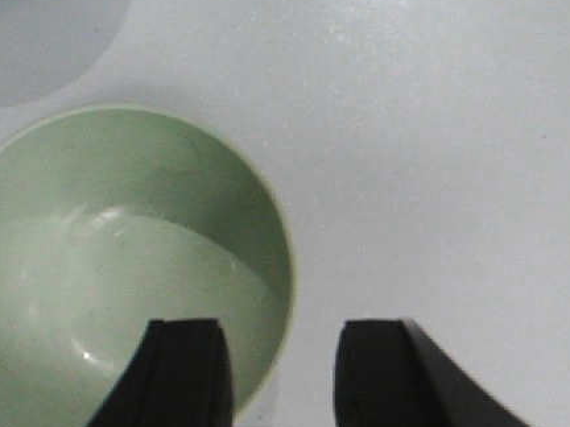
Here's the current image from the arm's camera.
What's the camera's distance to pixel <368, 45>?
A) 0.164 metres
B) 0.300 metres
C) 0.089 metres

B

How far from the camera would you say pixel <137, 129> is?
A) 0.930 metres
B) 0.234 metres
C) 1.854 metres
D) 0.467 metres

B

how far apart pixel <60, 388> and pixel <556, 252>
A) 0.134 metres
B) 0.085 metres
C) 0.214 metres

C

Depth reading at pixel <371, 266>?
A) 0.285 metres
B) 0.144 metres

A

